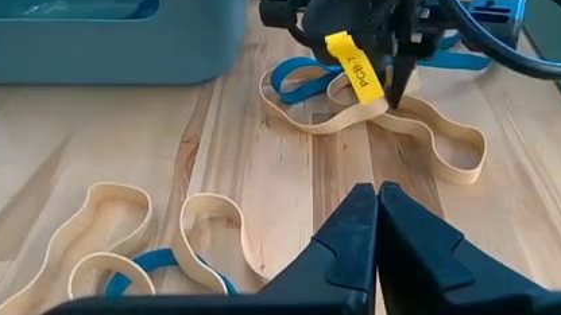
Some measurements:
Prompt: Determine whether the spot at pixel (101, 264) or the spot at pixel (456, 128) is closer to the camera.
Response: The spot at pixel (101, 264).

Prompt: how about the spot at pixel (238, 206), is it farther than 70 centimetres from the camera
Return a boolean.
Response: False

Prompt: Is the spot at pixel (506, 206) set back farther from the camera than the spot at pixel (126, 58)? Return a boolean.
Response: False

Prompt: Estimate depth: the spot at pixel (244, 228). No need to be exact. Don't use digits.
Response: Twenty-nine centimetres.

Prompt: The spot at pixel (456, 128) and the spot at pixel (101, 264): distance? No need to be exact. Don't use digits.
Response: Twenty-six centimetres.

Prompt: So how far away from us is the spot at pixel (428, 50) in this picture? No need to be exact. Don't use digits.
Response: Twenty-seven centimetres.

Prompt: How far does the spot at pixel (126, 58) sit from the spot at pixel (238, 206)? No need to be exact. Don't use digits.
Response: Seventeen centimetres.

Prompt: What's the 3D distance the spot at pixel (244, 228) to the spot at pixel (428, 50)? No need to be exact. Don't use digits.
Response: Seventeen centimetres.

